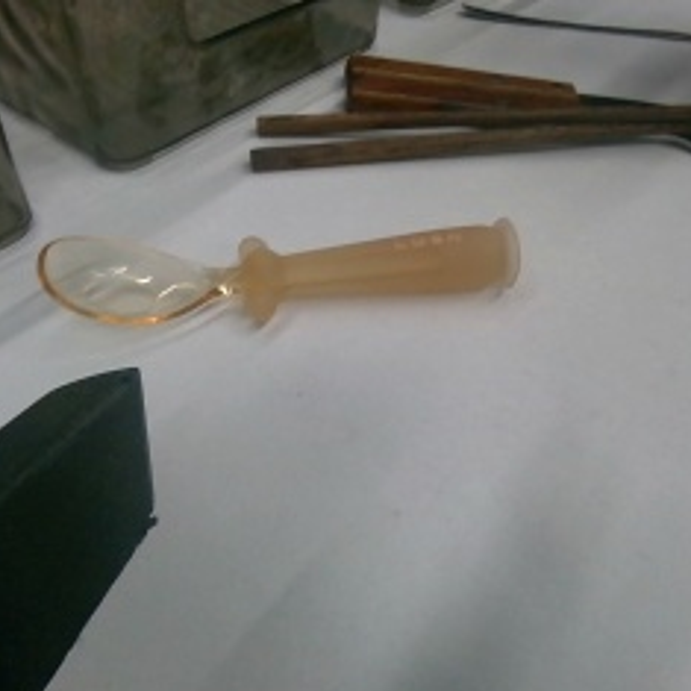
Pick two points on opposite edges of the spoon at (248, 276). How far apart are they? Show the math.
Physical span ≈ 13.6 cm
Edges: (42, 285), (515, 266)
Span in pixels = √((515 - 42)² + (285 - 266)²) = 473 px
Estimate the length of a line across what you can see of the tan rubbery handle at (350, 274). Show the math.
Physical span ≈ 8.5 cm
Edges: (236, 283), (517, 261)
Span in pixels = √((517 - 236)² + (283 - 261)²) = 282 px
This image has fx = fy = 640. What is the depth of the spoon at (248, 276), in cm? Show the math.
Depth = focal length × physical span / span in pixels = 640 × 13.6 / 473 = 18.4 cm
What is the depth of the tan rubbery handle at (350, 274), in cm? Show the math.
Depth = focal length × physical span / span in pixels = 640 × 8.5 / 282 = 19.3 cm
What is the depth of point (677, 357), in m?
0.19
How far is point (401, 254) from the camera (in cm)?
18.7
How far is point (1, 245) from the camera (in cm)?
18.4
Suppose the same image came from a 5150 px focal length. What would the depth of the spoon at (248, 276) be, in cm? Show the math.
Depth = focal length × physical span / span in pixels = 5150 × 13.6 / 473 = 148.1 cm
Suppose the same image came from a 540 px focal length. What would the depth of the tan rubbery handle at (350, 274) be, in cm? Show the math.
Depth = focal length × physical span / span in pixels = 540 × 8.5 / 282 = 16.3 cm
